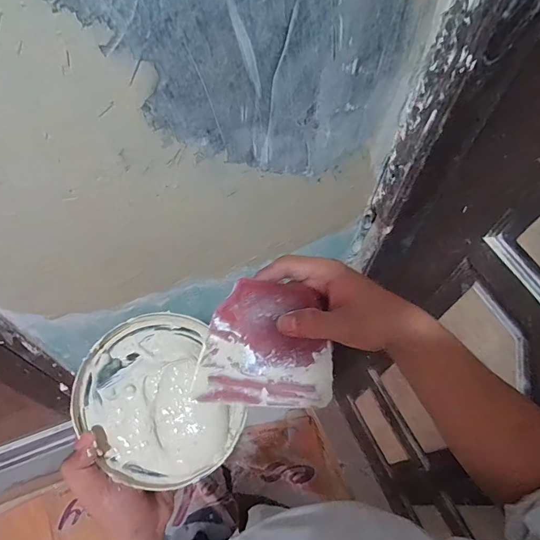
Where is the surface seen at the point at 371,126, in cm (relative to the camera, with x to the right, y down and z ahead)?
(12.5, -17.5, 50.0)

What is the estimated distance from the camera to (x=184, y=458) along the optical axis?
0.31 m

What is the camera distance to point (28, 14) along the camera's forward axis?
0.883 ft

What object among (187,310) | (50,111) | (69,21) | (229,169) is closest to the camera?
(69,21)

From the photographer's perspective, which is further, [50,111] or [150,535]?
[50,111]

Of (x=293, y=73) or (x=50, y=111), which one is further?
(x=293, y=73)

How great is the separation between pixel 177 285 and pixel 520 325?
51.4cm

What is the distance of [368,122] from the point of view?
0.49 meters

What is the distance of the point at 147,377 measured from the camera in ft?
1.07

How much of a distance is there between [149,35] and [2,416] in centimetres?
156.0

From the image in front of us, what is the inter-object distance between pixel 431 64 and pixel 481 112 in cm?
9.9

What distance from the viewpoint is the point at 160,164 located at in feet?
1.34

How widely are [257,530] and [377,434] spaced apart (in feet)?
2.60

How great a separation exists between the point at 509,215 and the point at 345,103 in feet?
0.87

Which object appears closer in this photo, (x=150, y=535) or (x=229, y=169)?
(x=150, y=535)

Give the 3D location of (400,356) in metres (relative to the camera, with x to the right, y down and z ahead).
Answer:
(0.121, 0.084, 0.353)

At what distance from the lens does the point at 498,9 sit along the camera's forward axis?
37.4 cm

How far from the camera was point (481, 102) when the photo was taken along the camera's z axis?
0.49 meters

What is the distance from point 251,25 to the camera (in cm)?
34.2

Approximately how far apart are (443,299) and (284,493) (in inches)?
37.75

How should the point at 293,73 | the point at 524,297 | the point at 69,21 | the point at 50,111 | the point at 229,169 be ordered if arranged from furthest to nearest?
the point at 524,297 → the point at 229,169 → the point at 293,73 → the point at 50,111 → the point at 69,21

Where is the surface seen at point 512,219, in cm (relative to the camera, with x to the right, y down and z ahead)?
(31.2, -6.1, 51.7)

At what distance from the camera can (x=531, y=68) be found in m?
0.43
